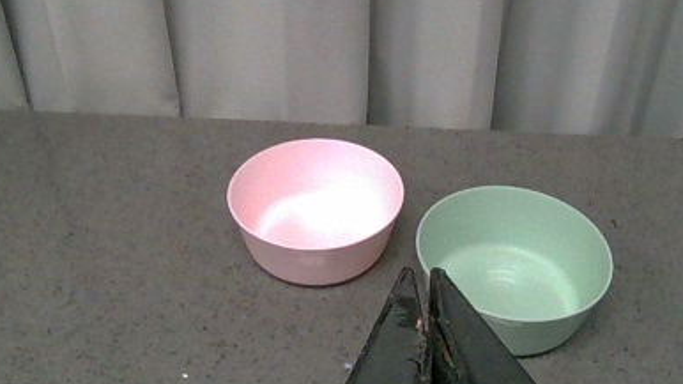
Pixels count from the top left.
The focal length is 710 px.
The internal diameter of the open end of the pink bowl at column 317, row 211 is 116 mm.
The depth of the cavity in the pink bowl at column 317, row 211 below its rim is 44 mm.
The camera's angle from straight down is 52°.
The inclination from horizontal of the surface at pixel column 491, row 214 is 69°.
